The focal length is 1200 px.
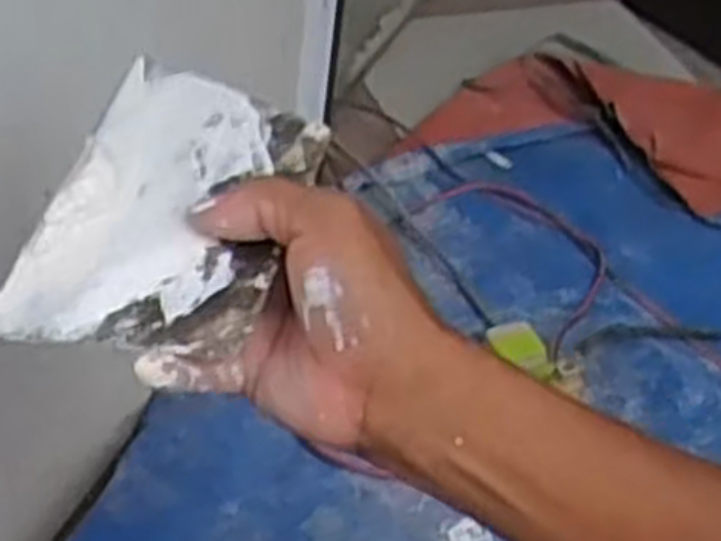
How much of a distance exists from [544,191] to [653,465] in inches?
36.62

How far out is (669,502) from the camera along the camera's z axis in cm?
41.0

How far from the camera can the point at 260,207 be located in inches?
17.48

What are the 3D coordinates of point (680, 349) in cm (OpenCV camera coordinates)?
(29.0, 7.1, 108.8)

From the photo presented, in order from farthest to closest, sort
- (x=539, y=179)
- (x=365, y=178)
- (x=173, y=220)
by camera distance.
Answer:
(x=539, y=179) → (x=365, y=178) → (x=173, y=220)

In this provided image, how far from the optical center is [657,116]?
133.3 centimetres

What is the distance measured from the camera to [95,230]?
0.46m

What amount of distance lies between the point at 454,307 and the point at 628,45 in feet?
2.04

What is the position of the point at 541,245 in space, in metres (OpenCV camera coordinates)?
(0.180, -0.025, 1.197)

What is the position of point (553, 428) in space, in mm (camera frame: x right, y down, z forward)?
(68, 55, 419)

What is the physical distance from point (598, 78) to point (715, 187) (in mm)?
200

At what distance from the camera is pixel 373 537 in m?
0.90

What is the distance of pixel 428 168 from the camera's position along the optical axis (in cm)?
125.6

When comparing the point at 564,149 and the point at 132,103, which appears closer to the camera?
the point at 132,103

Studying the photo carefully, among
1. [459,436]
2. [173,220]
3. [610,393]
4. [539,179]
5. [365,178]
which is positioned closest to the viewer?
[459,436]

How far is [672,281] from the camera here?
1.28 metres

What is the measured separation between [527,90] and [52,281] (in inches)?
39.36

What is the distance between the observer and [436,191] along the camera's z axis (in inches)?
48.95

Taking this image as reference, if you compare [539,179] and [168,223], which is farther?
[539,179]

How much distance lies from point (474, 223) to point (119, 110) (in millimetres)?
745

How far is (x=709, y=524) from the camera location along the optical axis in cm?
40.6

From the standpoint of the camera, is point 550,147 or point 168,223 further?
point 550,147

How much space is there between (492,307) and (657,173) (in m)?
0.29
